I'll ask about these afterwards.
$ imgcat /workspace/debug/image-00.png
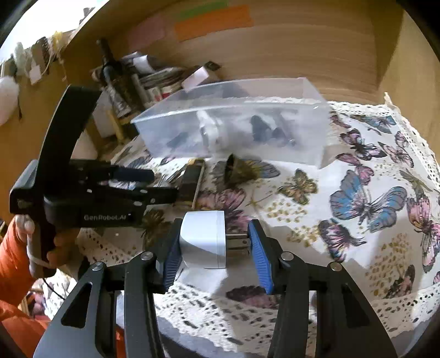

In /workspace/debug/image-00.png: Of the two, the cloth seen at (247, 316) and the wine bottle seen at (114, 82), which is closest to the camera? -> The cloth.
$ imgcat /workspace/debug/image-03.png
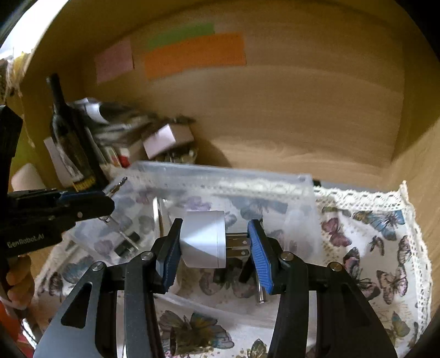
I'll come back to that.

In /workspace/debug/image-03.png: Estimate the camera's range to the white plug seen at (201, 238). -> 9.9 centimeters.
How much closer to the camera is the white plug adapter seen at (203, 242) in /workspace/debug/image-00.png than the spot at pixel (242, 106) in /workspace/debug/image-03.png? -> 17.9 centimeters.
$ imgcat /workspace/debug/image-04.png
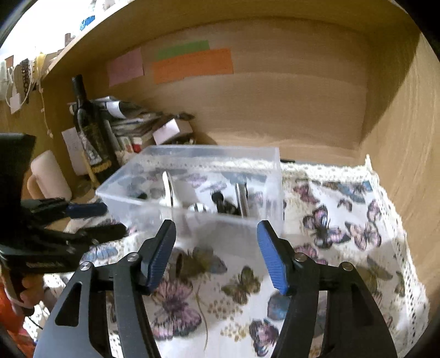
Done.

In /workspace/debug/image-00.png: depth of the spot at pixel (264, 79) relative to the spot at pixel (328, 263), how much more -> 15.8 centimeters.
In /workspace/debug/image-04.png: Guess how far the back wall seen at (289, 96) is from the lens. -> 30.9 centimeters.
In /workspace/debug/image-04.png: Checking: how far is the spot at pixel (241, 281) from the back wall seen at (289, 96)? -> 35.4 centimeters.
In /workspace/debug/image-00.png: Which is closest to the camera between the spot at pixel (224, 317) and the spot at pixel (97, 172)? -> The spot at pixel (224, 317).
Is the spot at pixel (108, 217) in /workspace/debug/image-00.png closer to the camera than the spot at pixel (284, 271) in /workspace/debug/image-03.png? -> No.
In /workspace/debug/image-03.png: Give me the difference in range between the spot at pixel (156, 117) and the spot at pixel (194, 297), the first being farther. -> 18.7 centimeters.
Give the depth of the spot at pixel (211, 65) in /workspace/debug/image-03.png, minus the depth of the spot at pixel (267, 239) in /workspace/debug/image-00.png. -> 15.2 centimeters.
